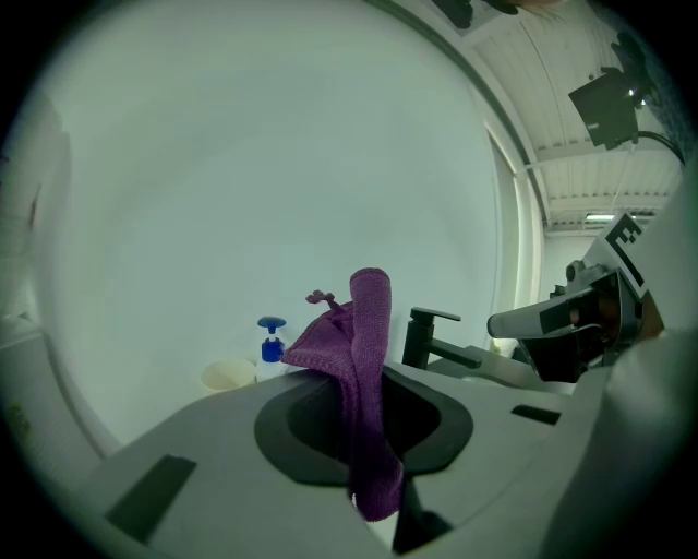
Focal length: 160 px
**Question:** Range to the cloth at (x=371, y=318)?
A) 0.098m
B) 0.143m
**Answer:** A) 0.098m

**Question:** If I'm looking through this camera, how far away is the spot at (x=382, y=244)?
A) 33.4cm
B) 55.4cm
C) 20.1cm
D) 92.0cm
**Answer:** A) 33.4cm

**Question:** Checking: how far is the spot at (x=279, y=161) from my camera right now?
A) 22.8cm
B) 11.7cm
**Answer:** A) 22.8cm

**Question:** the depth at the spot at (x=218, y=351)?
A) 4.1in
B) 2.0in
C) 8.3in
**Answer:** C) 8.3in

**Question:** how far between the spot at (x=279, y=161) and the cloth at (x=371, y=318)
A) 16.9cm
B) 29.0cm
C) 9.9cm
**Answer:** B) 29.0cm

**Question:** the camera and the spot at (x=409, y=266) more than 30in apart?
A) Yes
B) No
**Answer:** B) No

